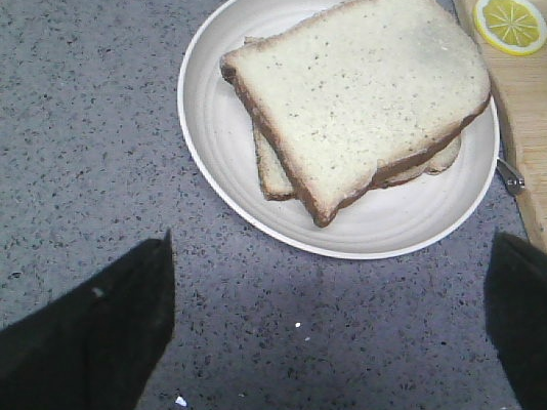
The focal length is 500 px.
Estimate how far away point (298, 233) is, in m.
0.278
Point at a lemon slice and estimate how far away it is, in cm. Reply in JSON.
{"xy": [508, 21], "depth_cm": 38.5}
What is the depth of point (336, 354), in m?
0.263
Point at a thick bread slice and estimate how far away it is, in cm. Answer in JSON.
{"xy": [355, 94], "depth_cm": 28.1}
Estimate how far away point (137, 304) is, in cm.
8.7
